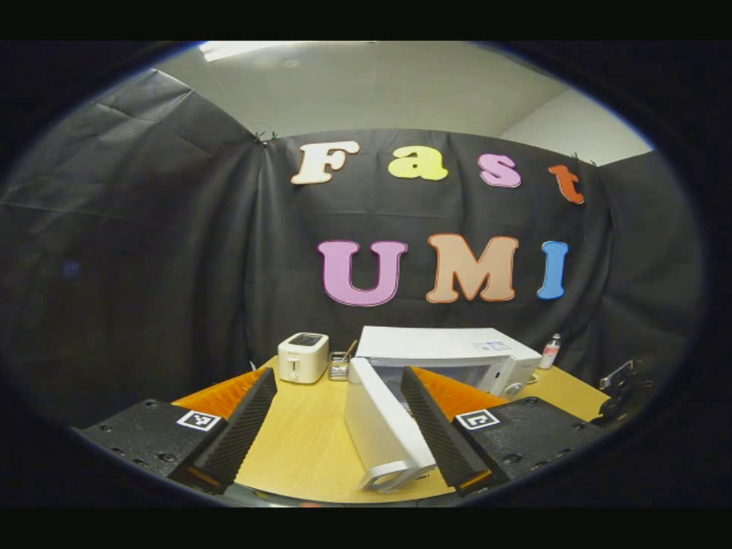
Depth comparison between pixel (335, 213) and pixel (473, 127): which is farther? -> Pixel (473, 127)
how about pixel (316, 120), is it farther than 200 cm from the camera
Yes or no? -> No
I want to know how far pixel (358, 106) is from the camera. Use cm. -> 115.3 cm
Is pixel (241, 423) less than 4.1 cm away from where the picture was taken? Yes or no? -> No
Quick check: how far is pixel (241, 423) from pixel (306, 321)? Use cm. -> 85.2 cm
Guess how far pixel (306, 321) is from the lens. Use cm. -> 90.2 cm
